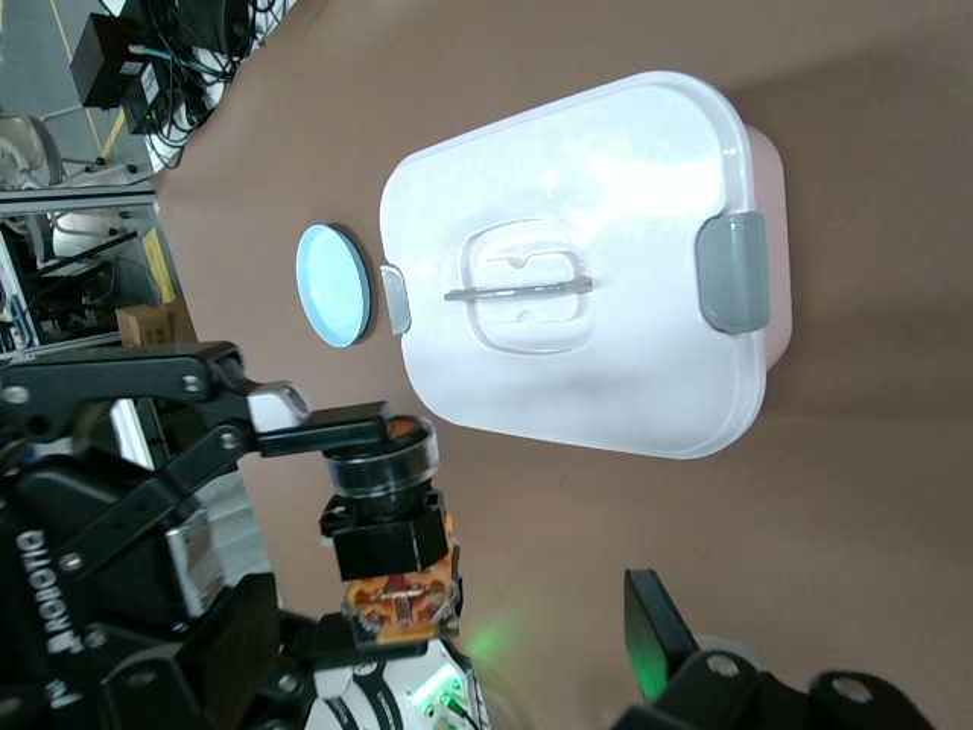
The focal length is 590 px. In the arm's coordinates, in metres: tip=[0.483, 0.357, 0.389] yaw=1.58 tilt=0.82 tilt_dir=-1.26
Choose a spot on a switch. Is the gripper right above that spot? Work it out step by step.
Switch: at (391, 549)
Spot straight below the gripper: (854, 320)
Gap right in the picture ≈ -0.046 m
Gap up in the picture ≈ -0.020 m
Picture right, in the arm's axes = (cos(yaw), sin(yaw)) = (cos(1.58), sin(1.58)) = (-0.009, 1.000)
Picture up, in the arm's axes = (-sin(yaw), cos(yaw)) = (-1.000, -0.009)
Move = gap right × picture right + gap up × picture up = -0.046 × (-0.009, 1.000) + (-0.020) × (-1.000, -0.009) = (0.020, -0.046) m
Target = tip + move = (0.483, 0.357) + (0.020, -0.046) = (0.503, 0.311) m
Distance to move = √(0.020² + (-0.046)²) = 0.050 m
Lined up (within 0.02 m)? 0.050 ≥ 0.02, so no
